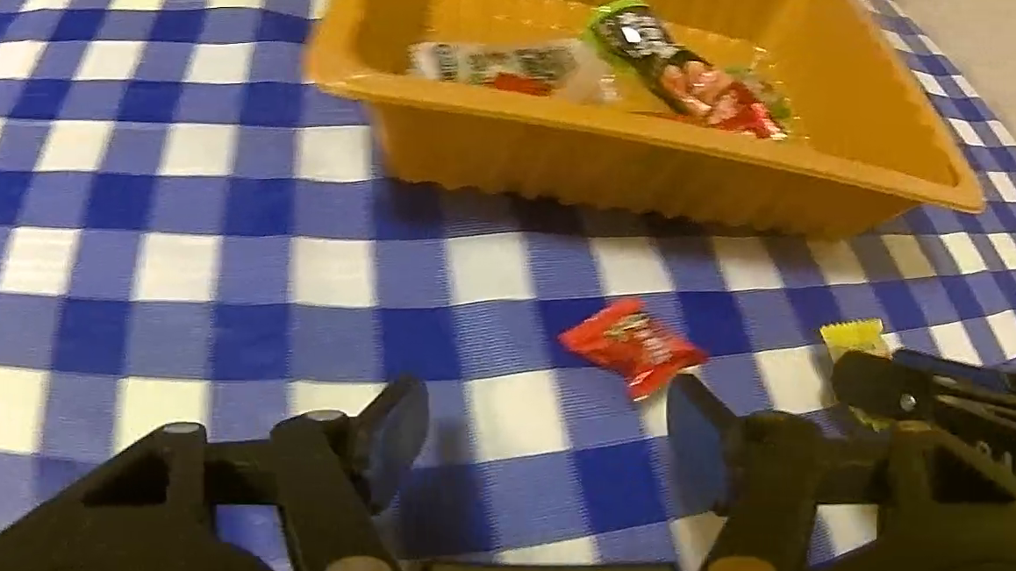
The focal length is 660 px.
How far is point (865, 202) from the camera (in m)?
0.251
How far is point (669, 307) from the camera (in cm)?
23.9
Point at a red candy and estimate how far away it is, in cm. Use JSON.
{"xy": [631, 346], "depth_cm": 21.0}
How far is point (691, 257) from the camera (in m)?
0.259
